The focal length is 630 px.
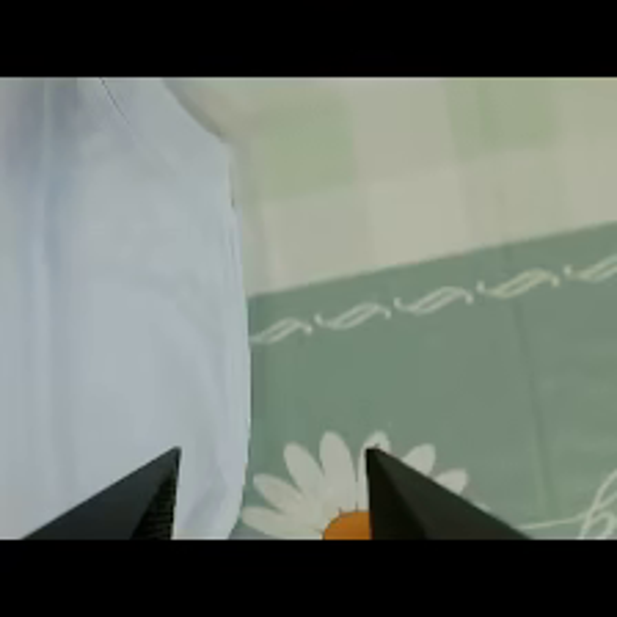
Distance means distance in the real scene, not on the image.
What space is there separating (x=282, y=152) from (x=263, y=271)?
2.08 inches

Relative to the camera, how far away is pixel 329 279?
28.4 cm

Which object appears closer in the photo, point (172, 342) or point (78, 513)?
point (78, 513)

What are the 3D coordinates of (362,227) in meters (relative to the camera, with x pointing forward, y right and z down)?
(0.279, 0.042, -0.051)

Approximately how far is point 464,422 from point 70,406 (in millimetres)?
190

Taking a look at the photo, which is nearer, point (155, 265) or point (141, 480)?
point (141, 480)

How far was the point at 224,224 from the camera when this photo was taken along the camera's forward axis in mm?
288

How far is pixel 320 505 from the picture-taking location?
0.998 ft

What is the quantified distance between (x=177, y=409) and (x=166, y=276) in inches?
2.53

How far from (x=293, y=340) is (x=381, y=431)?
0.192ft

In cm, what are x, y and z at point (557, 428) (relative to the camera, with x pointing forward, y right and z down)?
(27.8, 12.7, 3.7)

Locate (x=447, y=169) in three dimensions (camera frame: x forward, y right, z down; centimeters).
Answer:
(27.1, 7.7, -7.5)

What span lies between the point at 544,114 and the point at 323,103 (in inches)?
3.60

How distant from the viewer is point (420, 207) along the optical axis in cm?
27.5

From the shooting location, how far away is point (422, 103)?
27.0cm

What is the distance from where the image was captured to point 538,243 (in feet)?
0.881

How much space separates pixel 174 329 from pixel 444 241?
0.129m

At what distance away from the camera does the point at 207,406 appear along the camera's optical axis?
303mm

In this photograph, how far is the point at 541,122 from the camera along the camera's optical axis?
0.263 meters

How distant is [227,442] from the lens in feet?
1.001

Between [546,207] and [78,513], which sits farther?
[546,207]
